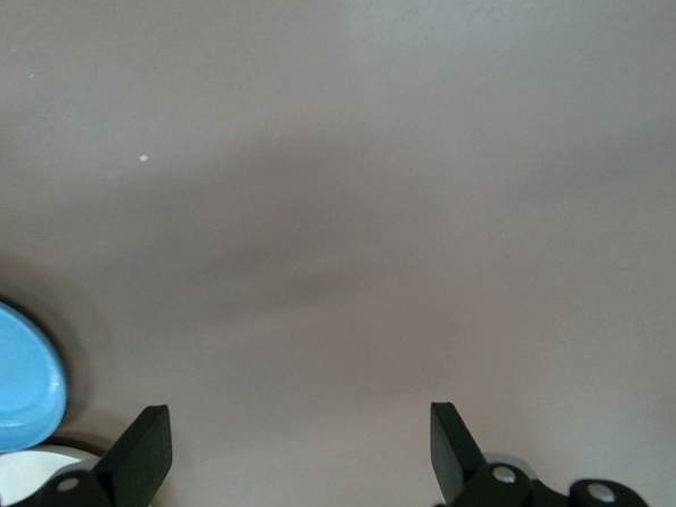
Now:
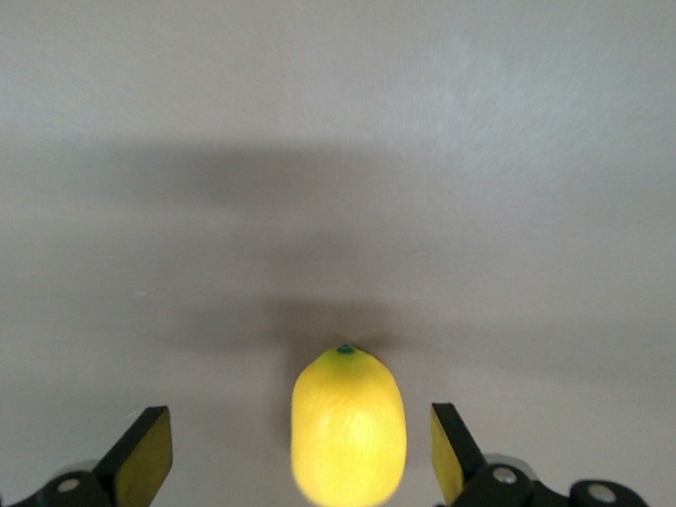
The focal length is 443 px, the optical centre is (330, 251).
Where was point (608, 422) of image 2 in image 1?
[639, 97]
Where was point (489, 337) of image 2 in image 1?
[532, 66]
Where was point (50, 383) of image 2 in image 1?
[243, 224]
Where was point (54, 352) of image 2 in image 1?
[239, 200]
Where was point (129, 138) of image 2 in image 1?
[245, 21]
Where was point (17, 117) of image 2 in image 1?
[169, 38]
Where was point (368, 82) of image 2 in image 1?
out of view
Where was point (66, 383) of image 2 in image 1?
[254, 220]
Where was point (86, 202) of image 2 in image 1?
[230, 80]
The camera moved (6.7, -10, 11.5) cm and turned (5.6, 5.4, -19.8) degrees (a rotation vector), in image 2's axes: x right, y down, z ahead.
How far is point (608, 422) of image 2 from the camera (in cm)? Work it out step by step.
Same point in image 1: (639, 97)
Lens distortion: small
Corrected for the turn = (639, 97) rotated by (-5.6, -5.4, 19.8) degrees = (600, 248)
Disparity in y = 248 - 422 = -174 px
Pixels from centre = 248 - 251 = -3 px
Depth = (focal length * move down - pixels from centre * move ahead) / disparity = (443 * (-10) - (-3) * 11.5) / (-174) = (-4430 - (-34.5)) / (-174) = -4395.5 / (-174) = 25.3 cm
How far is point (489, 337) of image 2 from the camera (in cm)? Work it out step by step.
Same point in image 1: (532, 66)
Lens distortion: small
Corrected for the turn = (532, 66) rotated by (-5.6, -5.4, 19.8) degrees = (519, 187)
Disparity in y = 187 - 337 = -150 px
Pixels from centre = 187 - 251 = -64 px
Depth = (focal length * move down - pixels from centre * move ahead) / disparity = (443 * (-10) - (-64) * 11.5) / (-150) = (-4430 - (-736)) / (-150) = -3694 / (-150) = 24.6 cm
